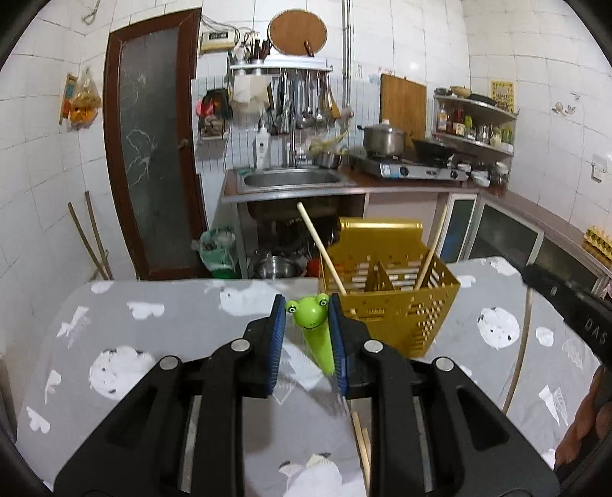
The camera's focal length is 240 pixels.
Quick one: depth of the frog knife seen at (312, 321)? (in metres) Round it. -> Roughly 0.12 metres.
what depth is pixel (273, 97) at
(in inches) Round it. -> Somewhere near 46 inches.
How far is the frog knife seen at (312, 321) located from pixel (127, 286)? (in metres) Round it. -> Around 0.43 metres, point to point.
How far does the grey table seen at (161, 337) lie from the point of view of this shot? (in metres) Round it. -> Roughly 0.28 metres.
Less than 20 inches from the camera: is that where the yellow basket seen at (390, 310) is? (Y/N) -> Y
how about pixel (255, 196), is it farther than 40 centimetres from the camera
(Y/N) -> Y
